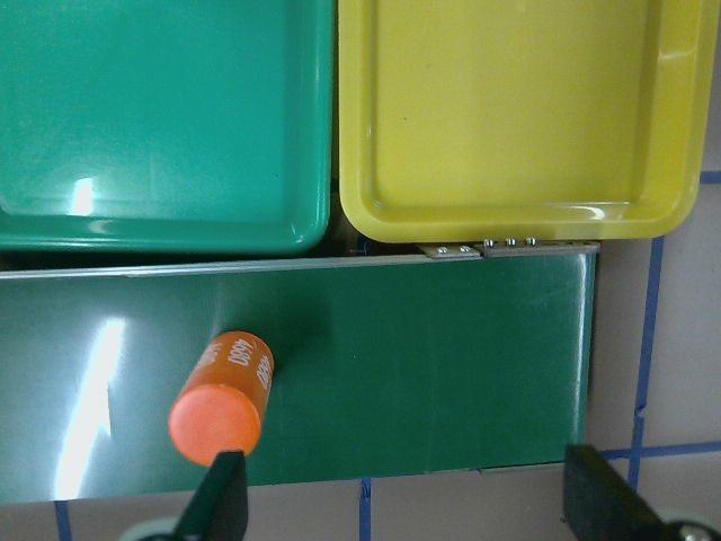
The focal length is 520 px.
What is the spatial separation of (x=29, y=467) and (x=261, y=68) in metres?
0.306

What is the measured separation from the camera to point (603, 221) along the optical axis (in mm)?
384

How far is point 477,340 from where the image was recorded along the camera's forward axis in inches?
13.64

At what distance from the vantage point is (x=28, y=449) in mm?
333

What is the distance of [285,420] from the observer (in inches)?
13.54

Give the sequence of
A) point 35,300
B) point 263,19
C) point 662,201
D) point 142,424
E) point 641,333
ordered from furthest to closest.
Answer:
1. point 641,333
2. point 662,201
3. point 263,19
4. point 142,424
5. point 35,300

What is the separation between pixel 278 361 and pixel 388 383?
0.240 ft

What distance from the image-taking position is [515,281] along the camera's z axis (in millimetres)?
341

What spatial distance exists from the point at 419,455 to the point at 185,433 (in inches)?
6.69

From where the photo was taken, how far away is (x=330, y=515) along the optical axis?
1.452 feet

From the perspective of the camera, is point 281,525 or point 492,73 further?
point 281,525

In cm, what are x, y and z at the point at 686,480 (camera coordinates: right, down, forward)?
(29.1, 18.9, 46.9)

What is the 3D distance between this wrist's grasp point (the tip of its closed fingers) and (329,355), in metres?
0.181

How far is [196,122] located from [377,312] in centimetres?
18.6

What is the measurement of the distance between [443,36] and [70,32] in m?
0.256

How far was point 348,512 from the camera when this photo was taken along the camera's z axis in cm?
44.3

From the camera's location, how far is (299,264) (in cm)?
32.7

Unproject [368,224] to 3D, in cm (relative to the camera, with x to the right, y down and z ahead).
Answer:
(0.4, -3.2, 36.5)

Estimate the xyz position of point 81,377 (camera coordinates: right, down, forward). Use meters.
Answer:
(-0.176, 0.067, 0.327)

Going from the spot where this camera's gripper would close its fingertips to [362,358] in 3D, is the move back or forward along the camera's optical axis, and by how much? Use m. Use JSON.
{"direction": "forward", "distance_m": 0.181}

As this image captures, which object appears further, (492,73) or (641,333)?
(641,333)

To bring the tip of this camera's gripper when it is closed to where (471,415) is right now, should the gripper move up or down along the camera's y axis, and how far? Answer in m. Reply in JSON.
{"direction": "down", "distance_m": 0.041}

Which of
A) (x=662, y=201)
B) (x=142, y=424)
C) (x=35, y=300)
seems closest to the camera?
(x=35, y=300)

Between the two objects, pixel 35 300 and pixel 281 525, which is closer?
pixel 35 300

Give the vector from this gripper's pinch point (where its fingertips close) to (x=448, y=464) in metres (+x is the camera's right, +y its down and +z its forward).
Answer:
(0.048, 0.076, 0.201)

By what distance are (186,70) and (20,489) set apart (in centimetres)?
30.0

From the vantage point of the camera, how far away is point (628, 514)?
0.360ft
